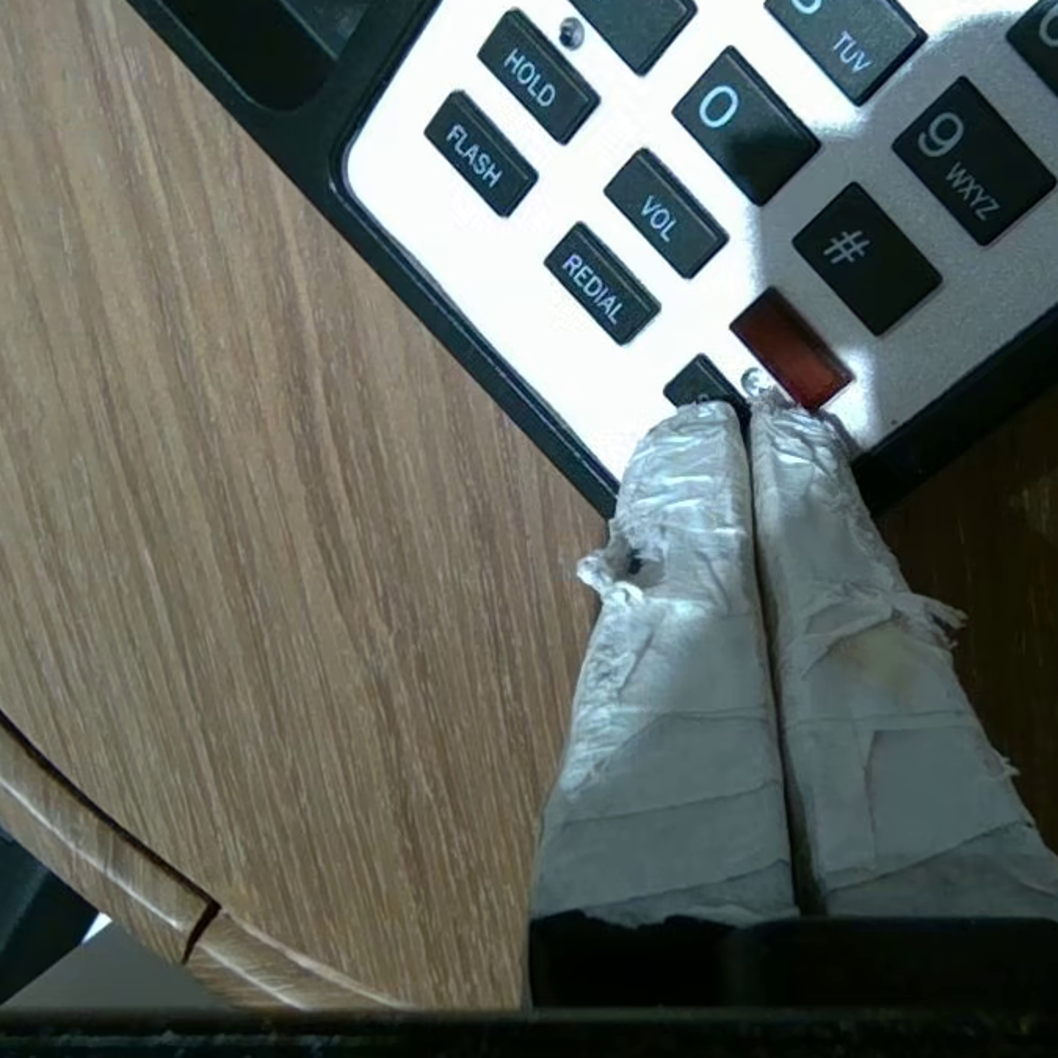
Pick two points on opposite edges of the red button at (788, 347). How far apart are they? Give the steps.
Real span: about 1.5 cm
Edges: (750, 305), (833, 397)
Apparent span = sqrt((833 - 750)^2 + (397 - 305)^2) = 124 px
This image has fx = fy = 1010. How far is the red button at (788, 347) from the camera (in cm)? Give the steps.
Depth = focal length * real span / apparent span = 1010 * 1.5 / 124 = 12.2 cm
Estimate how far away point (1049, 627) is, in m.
0.158
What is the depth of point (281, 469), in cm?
19.0
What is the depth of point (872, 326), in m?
0.115
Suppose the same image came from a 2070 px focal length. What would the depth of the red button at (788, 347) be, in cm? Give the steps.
Depth = focal length * real span / apparent span = 2070 * 1.5 / 124 = 25.0 cm
